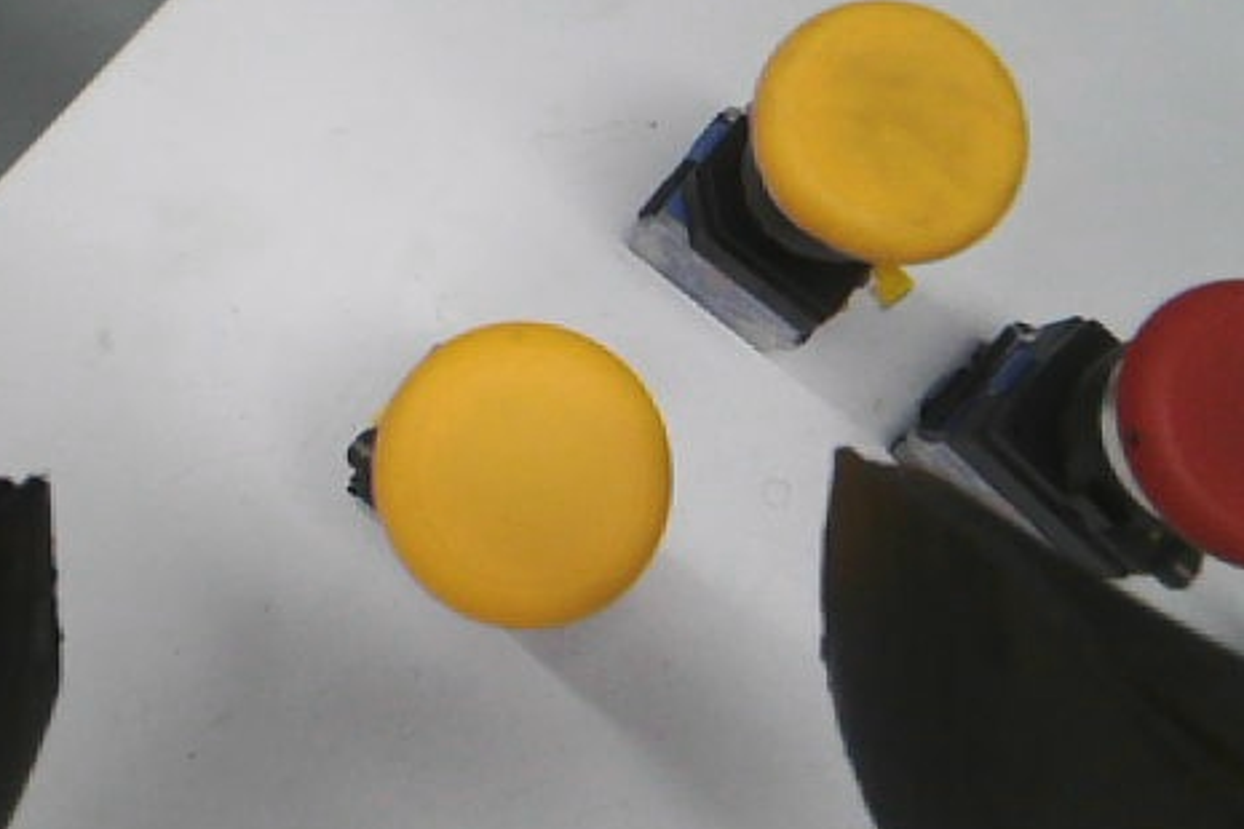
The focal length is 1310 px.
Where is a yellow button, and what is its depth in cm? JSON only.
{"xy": [523, 466], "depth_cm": 16.5}
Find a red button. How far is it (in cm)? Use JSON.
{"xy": [1205, 373], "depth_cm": 17.5}
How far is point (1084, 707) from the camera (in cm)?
8.1
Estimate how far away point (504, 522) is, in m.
0.163
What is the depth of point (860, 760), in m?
0.110
